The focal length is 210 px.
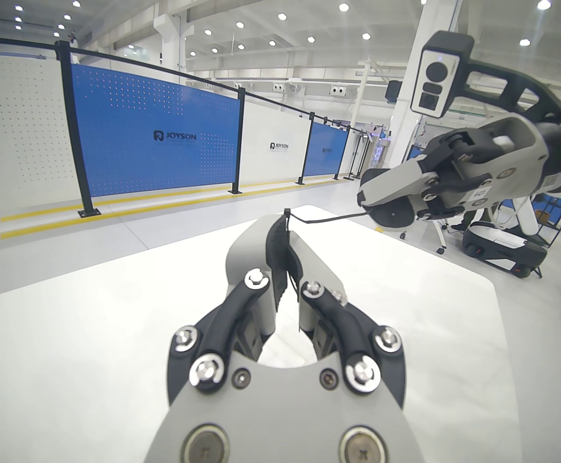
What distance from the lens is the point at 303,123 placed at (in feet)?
10.353

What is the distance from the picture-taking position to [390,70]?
178.69 inches

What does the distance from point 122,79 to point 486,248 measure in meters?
3.545

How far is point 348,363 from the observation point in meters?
0.061

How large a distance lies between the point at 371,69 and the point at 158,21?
15.321ft

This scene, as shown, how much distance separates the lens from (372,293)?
1.310 ft

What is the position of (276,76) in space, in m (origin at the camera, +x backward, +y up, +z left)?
(-5.354, 4.056, 0.269)

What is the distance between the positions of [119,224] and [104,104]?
2.921 feet

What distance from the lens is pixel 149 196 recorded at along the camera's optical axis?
6.864ft

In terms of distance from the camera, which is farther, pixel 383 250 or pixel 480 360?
pixel 383 250

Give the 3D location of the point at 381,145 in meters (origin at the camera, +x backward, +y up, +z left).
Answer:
(-4.147, 1.713, -1.903)

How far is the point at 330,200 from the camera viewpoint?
10.094 ft

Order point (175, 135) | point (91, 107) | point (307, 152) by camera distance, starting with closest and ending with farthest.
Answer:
point (91, 107) → point (175, 135) → point (307, 152)

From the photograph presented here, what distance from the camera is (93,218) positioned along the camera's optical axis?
1.623 meters

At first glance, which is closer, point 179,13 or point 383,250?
point 383,250

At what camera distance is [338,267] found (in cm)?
46.1

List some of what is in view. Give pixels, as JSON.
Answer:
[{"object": "zip tie strap", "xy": [317, 221]}]

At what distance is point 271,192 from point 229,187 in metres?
0.591
